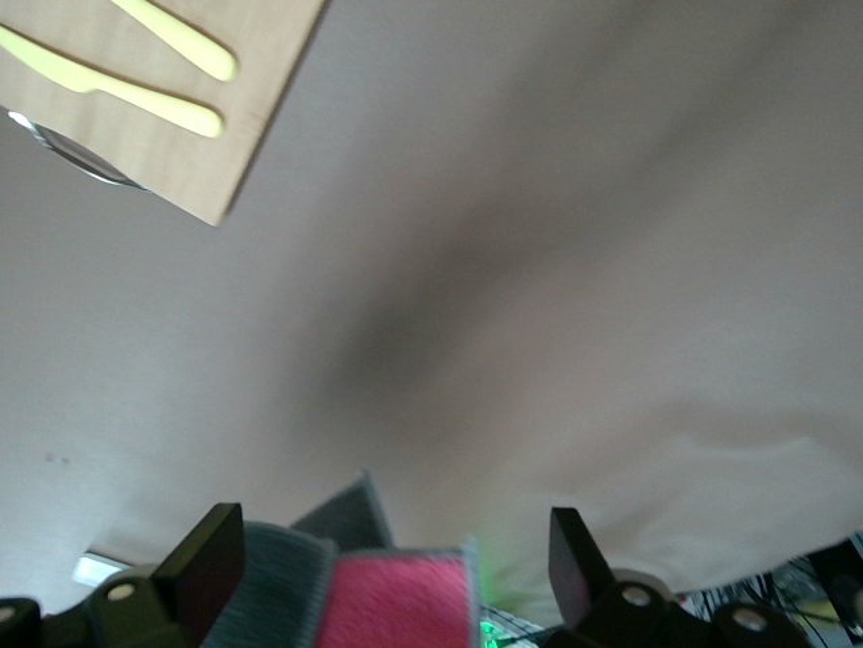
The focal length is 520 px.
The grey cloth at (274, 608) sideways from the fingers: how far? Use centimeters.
left 4.5 cm
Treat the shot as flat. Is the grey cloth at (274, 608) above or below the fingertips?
below
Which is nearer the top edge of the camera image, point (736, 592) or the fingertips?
the fingertips
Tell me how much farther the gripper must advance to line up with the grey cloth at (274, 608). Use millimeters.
about 14 mm
